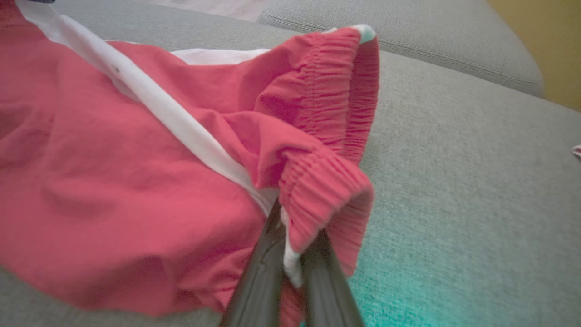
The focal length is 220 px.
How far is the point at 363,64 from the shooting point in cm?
10.4

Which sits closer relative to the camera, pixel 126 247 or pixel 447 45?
pixel 126 247

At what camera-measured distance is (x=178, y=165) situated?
93mm

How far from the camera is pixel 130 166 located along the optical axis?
8.8 cm

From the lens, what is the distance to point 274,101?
3.89 inches

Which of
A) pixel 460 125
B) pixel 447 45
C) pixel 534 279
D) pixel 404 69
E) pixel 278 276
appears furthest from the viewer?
pixel 447 45

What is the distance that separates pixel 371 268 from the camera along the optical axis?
0.089m

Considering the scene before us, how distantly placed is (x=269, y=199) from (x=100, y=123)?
0.076 m

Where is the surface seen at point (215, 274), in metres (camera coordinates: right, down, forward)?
(-0.025, 0.031, 0.075)

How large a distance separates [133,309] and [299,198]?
7.1 centimetres

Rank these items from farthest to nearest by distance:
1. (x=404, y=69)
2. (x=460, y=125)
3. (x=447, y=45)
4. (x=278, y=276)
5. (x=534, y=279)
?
(x=447, y=45) → (x=404, y=69) → (x=460, y=125) → (x=534, y=279) → (x=278, y=276)

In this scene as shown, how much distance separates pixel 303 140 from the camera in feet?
0.239

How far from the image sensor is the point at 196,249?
7.4 centimetres

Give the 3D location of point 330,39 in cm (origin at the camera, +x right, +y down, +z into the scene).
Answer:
(1.6, -5.7, 8.9)

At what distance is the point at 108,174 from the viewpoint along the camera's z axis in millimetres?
85

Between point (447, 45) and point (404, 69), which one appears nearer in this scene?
point (404, 69)

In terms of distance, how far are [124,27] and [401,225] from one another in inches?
11.36

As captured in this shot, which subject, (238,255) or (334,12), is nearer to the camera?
(238,255)

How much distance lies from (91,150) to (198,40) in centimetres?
16.0

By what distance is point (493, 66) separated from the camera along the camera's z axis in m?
0.346

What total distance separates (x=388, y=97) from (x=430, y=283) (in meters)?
0.128

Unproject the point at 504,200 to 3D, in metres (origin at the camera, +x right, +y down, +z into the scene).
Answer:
(0.114, 0.010, 0.116)

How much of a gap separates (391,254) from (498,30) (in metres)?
0.576
